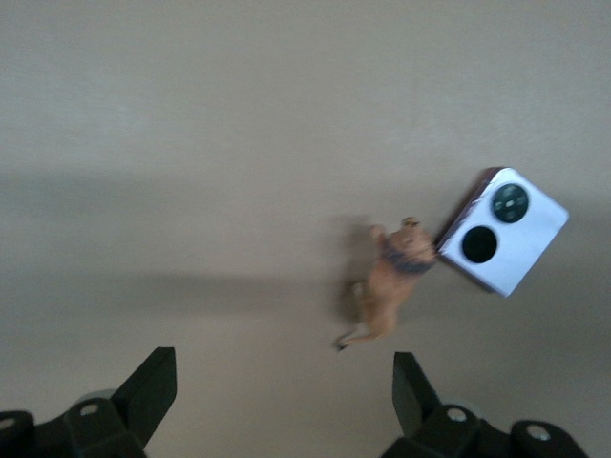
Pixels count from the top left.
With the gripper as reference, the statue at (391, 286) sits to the right.
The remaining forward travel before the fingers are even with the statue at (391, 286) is 9.1 centimetres.
